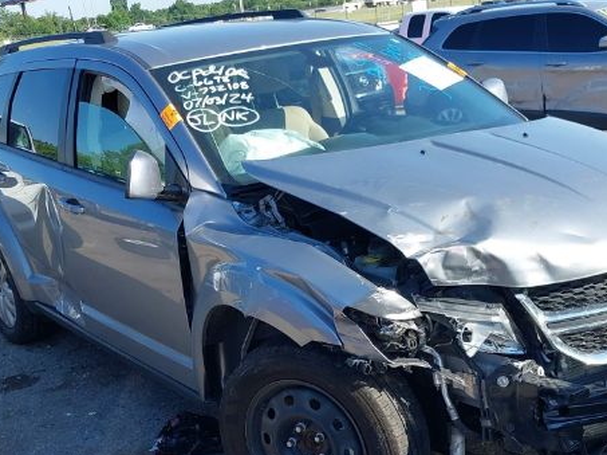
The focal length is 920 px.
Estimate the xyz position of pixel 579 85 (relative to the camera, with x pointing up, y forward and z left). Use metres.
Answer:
(1.73, 11.27, -3.37)

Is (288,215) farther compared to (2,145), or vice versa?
(2,145)

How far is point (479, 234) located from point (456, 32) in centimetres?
979

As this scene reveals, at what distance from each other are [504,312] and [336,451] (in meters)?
0.85

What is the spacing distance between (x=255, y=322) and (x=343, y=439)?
1.94 ft

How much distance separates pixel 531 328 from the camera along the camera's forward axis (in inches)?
122

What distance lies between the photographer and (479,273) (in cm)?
309

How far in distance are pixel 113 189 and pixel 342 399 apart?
1769mm

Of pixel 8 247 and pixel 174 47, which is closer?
pixel 174 47

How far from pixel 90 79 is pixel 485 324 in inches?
103

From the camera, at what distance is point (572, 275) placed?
10.1 ft

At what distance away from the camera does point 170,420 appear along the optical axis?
15.0 ft

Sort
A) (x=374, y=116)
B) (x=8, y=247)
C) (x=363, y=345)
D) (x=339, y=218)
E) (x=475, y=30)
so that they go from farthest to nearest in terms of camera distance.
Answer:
(x=475, y=30), (x=8, y=247), (x=374, y=116), (x=339, y=218), (x=363, y=345)

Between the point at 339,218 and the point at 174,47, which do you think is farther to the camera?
the point at 174,47

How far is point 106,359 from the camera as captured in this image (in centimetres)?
588

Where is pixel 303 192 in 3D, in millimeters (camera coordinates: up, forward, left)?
(132, 3518, -1)

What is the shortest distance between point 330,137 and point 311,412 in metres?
1.40

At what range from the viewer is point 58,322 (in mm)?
5391

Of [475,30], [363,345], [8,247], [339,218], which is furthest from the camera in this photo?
[475,30]

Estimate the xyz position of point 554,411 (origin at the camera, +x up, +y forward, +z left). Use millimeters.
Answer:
(-602, 2966, -823)

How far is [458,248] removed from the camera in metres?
3.10

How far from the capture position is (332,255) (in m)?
3.34

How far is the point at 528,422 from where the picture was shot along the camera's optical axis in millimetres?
2977
